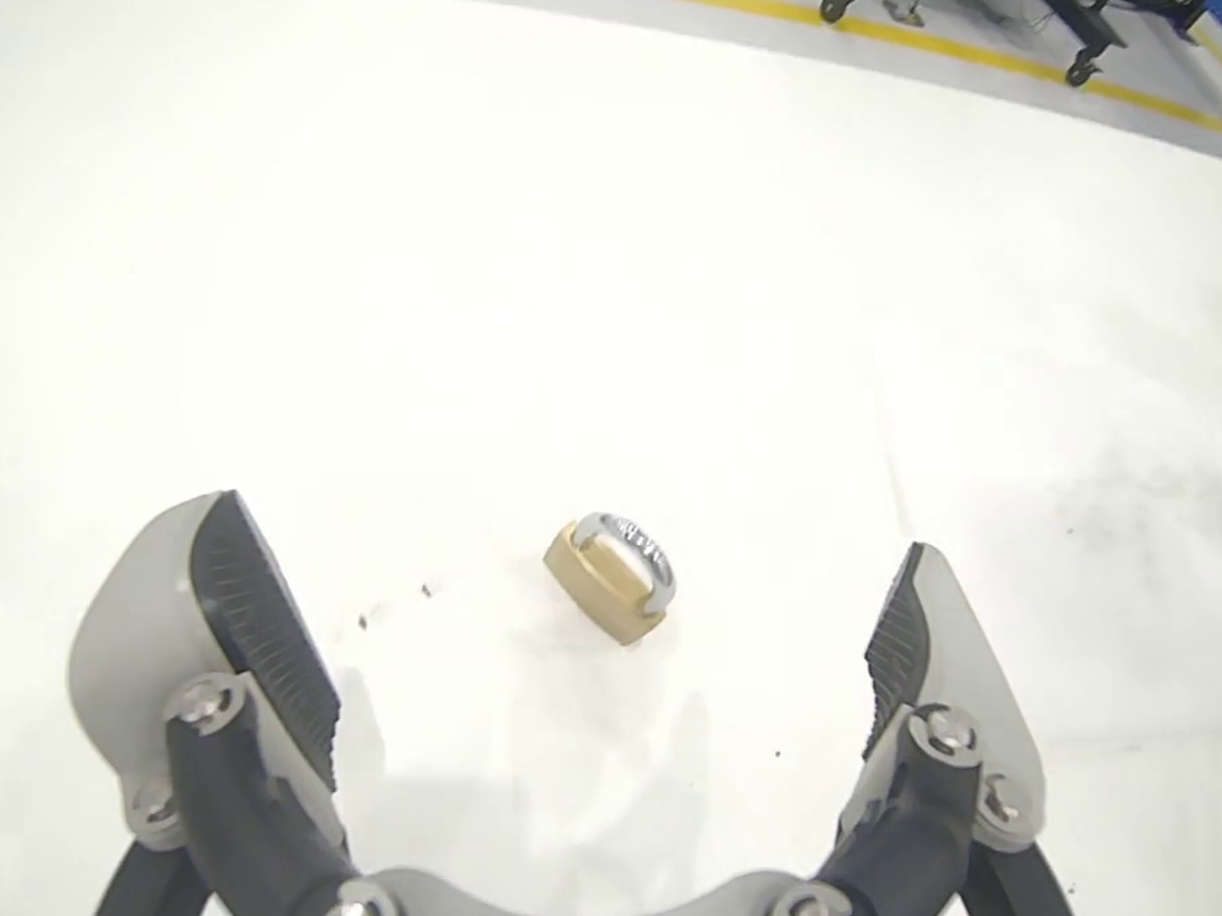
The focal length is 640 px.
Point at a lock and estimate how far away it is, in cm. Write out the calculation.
Location: (609, 577)
Edges: (573, 523), (658, 623)
Apparent size = sqrt((658 - 573)**2 + (623 - 523)**2) = 131 px
Physical size ~ 4.4 cm
Depth = focal length * physical size / apparent size = 640 * 4.4 / 131 = 21.5 cm
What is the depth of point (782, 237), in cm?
34.2
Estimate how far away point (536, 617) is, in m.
0.238
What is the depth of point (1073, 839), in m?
0.251
